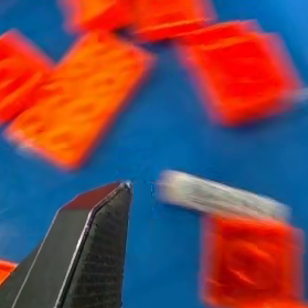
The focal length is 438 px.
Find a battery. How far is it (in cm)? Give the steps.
Pixel: (222, 197)
Edge pixels: (157, 182), (288, 218)
Size in pixels = √((288 - 157)² + (218 - 182)²) = 136 px
Real size ≈ 5.3 cm
Depth = focal length · real size / size in pixels = 438 · 5.3 / 136 = 17.1 cm
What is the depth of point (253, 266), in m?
0.153
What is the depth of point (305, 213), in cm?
17.1
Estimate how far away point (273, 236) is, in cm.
15.9
